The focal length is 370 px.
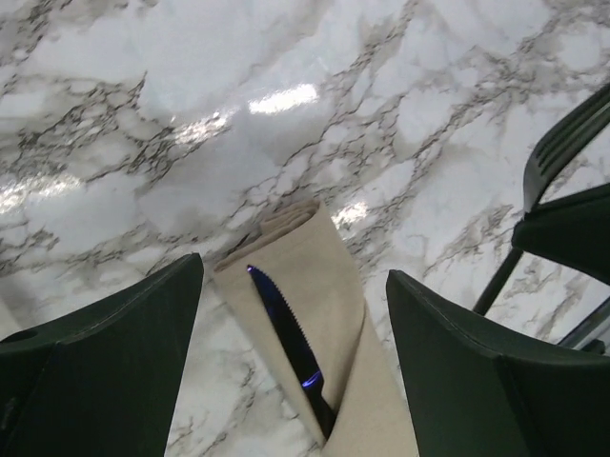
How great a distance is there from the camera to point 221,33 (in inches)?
9.36

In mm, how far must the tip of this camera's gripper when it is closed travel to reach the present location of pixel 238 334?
141

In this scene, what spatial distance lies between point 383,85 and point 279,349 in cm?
22.0

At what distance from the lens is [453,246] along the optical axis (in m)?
0.359

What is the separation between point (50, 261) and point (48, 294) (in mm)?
20

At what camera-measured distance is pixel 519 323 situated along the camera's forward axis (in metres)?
0.426

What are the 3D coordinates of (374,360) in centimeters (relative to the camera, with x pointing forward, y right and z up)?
(29.9, 5.3, -10.2)

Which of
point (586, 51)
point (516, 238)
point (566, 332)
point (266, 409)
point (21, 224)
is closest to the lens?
point (516, 238)

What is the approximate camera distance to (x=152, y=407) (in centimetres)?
10.8

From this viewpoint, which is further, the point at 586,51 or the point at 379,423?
the point at 586,51

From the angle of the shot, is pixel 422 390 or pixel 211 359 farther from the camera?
pixel 211 359

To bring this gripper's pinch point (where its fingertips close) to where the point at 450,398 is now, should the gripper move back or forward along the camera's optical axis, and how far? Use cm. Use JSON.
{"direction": "back", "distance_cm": 6.4}

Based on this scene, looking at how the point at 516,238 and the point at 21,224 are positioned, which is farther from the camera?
the point at 21,224

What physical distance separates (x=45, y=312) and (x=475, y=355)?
9.24 inches

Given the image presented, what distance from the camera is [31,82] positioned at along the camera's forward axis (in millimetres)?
198

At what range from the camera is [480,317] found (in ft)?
0.302

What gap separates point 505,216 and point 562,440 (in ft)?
1.246

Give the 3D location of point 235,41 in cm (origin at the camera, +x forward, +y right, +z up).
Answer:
(24.2, -4.7, 12.5)

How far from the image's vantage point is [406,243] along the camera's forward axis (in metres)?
0.332

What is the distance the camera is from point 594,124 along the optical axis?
4.73 inches

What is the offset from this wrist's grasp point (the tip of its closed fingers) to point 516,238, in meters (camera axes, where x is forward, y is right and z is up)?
(0.011, 0.096, 0.016)

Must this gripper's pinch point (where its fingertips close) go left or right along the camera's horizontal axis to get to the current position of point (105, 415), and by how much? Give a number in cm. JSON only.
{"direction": "left", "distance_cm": 3.9}

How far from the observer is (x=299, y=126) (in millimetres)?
271

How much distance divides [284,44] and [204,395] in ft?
0.835

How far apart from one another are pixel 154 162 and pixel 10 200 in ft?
0.255

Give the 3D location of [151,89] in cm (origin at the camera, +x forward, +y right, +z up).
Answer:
(22.4, -9.5, 8.7)

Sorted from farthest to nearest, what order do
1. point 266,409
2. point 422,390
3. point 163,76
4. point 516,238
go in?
point 266,409 → point 163,76 → point 516,238 → point 422,390
